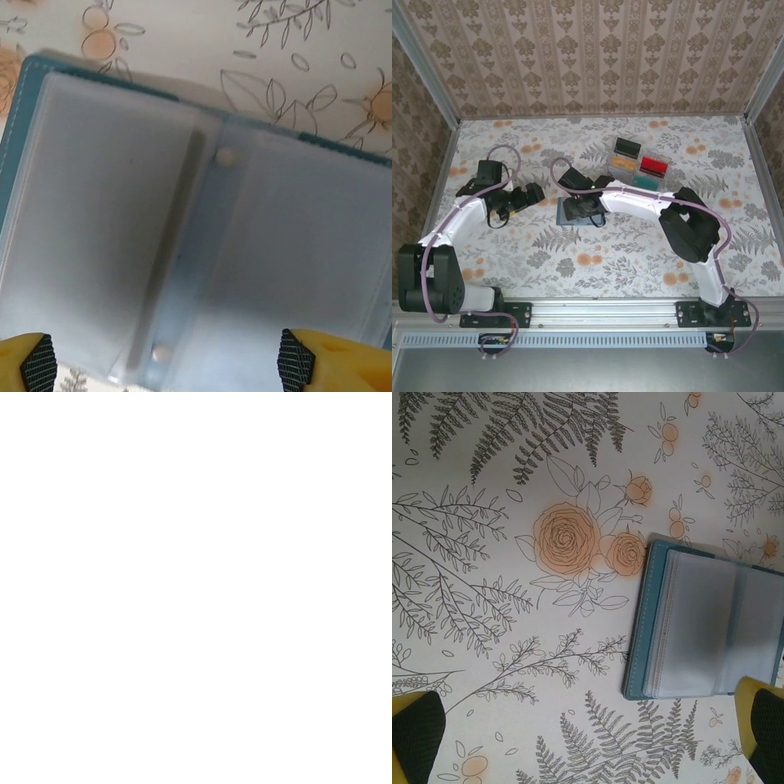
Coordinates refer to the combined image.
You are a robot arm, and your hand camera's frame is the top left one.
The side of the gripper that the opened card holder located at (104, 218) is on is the left.
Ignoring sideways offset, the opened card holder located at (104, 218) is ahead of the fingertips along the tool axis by 3.9cm.
